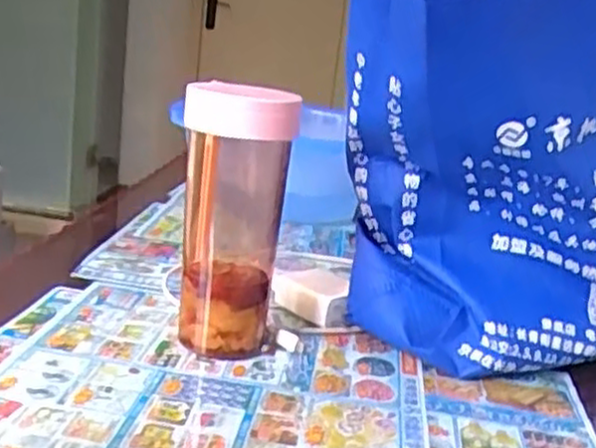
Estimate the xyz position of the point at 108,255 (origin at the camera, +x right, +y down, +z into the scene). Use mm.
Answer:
(-190, 32, 785)

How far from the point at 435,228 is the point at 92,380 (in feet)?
0.98

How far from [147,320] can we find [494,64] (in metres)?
0.33

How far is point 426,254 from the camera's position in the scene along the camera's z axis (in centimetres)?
64.8

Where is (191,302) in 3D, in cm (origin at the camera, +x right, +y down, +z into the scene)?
(-7.9, 5.8, 58.0)

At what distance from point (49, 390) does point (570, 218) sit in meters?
0.38

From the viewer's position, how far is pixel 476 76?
1.808ft

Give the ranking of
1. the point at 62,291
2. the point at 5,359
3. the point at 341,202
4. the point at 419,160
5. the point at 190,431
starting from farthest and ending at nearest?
the point at 341,202 > the point at 62,291 > the point at 419,160 > the point at 5,359 > the point at 190,431

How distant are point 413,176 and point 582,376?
21.8cm

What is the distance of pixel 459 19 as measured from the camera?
50.9 cm

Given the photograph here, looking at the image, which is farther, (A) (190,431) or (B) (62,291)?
(B) (62,291)

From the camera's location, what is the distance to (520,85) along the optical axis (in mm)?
568

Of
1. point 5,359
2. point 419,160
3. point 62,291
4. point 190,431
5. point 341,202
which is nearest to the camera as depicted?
point 190,431

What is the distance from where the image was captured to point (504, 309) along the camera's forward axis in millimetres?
647

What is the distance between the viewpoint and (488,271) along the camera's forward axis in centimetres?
64.3

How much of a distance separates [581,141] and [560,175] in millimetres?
27

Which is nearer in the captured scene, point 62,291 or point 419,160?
point 419,160

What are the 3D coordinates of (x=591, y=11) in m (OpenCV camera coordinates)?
(0.202, -0.146, 0.540)

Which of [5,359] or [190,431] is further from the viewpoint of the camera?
[5,359]

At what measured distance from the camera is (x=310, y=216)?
0.96 metres

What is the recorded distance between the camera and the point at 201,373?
0.55 m

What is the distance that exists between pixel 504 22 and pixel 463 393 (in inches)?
10.50

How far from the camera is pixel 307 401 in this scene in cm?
53.2
